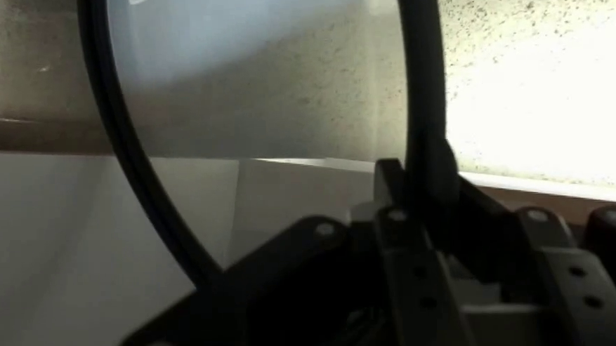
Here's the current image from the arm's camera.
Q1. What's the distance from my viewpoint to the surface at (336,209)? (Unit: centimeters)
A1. 46.4 cm.

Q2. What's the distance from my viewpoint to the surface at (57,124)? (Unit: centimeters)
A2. 118.7 cm.

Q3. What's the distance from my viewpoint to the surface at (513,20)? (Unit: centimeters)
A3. 77.9 cm.

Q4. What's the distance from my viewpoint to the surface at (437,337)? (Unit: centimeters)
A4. 7.9 cm.

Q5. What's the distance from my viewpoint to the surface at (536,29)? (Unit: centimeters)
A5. 77.2 cm.

